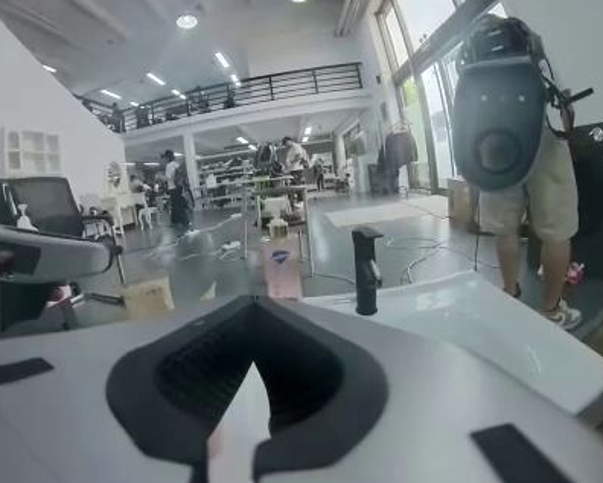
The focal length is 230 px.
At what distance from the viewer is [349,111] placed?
16.709ft

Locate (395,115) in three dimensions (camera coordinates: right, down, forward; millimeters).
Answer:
(1968, -2406, 4084)

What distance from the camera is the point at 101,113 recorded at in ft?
14.187

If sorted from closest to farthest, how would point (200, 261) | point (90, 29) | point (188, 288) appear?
1. point (188, 288)
2. point (200, 261)
3. point (90, 29)

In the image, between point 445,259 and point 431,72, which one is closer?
point 445,259

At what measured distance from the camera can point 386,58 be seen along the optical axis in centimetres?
370.7

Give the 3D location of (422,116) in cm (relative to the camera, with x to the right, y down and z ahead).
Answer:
(218.3, -202.0, 346.6)

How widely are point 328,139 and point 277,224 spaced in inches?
243.74

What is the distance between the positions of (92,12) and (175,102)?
10.579ft

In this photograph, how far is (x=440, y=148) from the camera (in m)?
3.413

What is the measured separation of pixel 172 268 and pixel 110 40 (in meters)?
6.617

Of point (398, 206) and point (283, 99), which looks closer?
point (398, 206)

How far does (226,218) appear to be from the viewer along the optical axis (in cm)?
420.6

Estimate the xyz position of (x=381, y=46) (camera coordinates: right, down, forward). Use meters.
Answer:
(1.835, -3.820, 3.620)

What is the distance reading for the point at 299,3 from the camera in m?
3.719

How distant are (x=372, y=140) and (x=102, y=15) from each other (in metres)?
7.205

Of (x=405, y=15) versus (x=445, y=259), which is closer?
(x=445, y=259)

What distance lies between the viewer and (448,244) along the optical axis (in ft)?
6.314

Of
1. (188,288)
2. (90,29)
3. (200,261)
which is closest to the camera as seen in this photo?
(188,288)

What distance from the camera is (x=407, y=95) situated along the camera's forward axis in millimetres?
3735

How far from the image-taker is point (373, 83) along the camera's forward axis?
4.264 meters

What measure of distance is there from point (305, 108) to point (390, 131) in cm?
203.5

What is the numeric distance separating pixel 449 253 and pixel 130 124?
7.622 m
